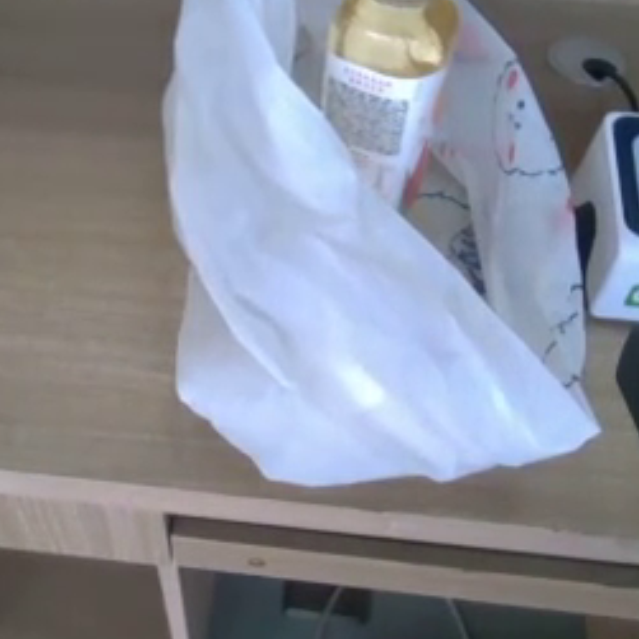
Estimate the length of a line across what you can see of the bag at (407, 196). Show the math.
Physical size ≈ 21.7 cm
Edge pixels: (174, 210), (565, 188)
Size in pixels = √((565 - 174)² + (210 - 188)²) = 392 px
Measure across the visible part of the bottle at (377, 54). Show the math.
Physical size ≈ 6.1 cm
Edge pixels: (330, 41), (445, 73)
Size in pixels = √((445 - 330)² + (73 - 41)²) = 119 px
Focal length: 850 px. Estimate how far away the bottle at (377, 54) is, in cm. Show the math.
Depth = focal length × physical size / size in pixels = 850 × 6.1 / 119 = 43.6 cm
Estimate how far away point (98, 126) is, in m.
0.590
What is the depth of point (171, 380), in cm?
46.9
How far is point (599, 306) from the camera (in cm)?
48.5
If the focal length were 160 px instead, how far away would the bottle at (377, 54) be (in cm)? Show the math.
Depth = focal length × physical size / size in pixels = 160 × 6.1 / 119 = 8.2 cm
